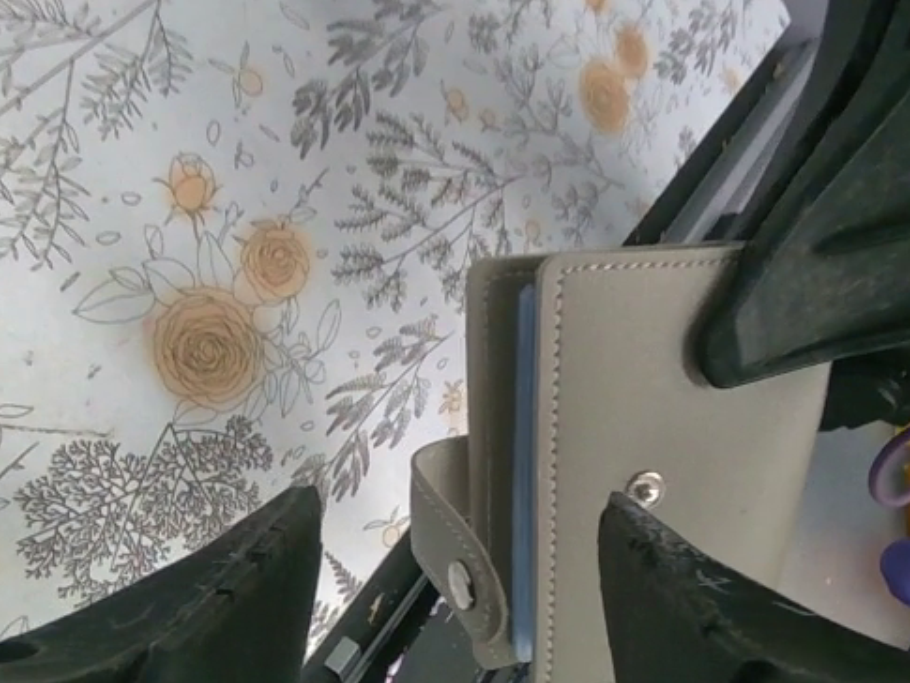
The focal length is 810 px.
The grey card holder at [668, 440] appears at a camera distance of 178 mm.
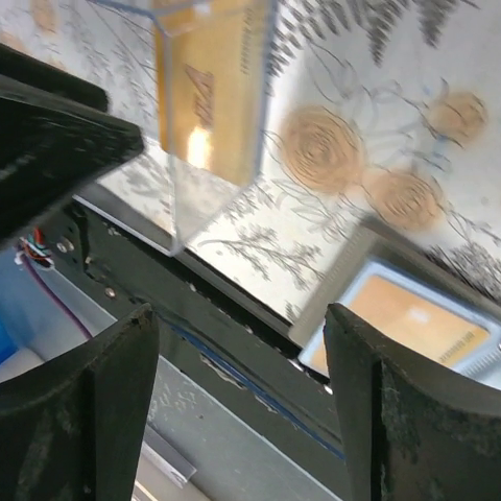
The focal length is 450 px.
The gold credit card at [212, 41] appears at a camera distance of 184 mm.
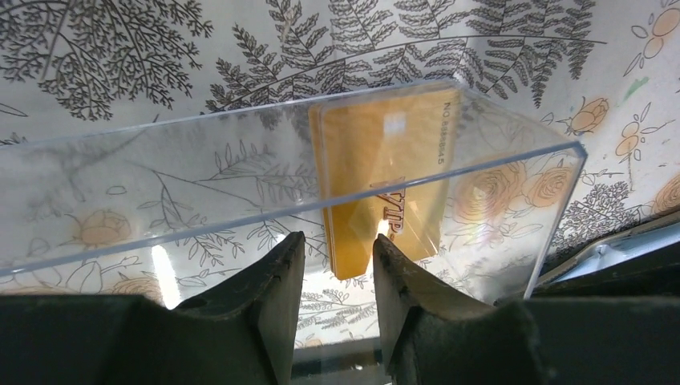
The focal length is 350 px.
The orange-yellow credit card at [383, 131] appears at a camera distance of 130 mm.
